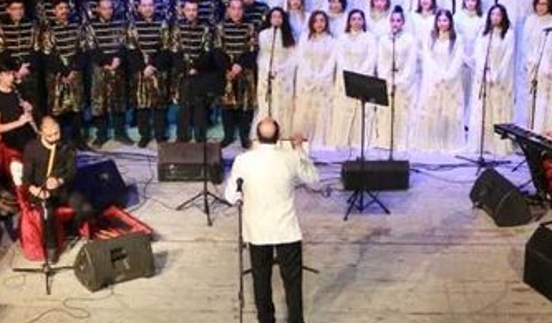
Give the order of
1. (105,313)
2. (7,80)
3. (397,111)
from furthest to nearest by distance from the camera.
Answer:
(397,111)
(7,80)
(105,313)

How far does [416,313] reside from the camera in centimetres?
975

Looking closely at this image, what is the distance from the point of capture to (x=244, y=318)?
9584mm

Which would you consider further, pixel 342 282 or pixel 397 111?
pixel 397 111

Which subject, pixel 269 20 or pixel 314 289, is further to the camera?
pixel 269 20

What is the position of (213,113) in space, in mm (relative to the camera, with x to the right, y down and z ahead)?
(-748, -571, 15228)

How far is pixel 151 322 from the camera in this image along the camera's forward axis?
31.4 feet

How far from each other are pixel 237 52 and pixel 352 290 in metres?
4.34

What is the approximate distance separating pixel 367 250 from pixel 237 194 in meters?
2.74

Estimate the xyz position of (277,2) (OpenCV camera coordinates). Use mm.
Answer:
(19, -1771, 14287)

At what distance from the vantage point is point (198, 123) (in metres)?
13.7

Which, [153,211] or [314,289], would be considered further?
[153,211]

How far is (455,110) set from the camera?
14014mm

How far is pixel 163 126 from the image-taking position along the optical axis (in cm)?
1429

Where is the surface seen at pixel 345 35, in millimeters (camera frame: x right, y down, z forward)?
(747, -1351, 13766)

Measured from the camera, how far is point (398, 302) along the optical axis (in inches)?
392

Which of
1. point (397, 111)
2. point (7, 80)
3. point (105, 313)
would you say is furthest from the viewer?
point (397, 111)

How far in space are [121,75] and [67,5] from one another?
1.00m

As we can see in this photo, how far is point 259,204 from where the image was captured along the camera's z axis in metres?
8.75

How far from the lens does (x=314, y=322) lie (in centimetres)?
958

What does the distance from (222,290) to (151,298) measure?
570mm

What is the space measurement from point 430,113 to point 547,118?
1.27m

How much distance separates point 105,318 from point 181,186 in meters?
3.27
